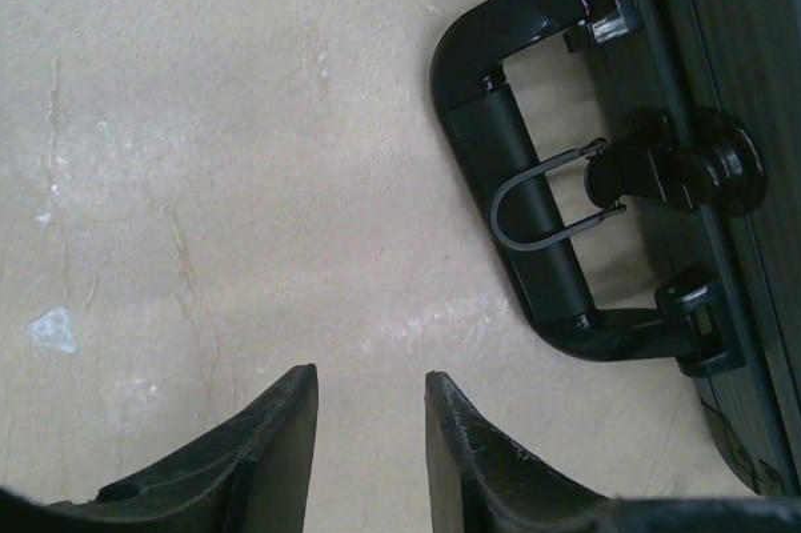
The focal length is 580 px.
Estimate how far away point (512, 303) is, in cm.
23.7
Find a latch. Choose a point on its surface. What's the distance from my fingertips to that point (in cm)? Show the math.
Where the fingertips would meet: pixel (370, 380), depth: about 14.8 cm
Latch: pixel (640, 165), depth: about 18.2 cm
Forward = object depth - fingertip depth = 18.2 - 14.8 = 3.4 cm
Right of the fingertips: about 8.4 cm
Down from the fingertips: about -6.2 cm
Distance = sqrt(forward^2 + right^2 + down^2) = sqrt(3.4^2 + 8.4^2 + (-6.2)^2) = 11.0 cm
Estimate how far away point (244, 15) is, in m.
0.19
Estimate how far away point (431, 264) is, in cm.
22.7
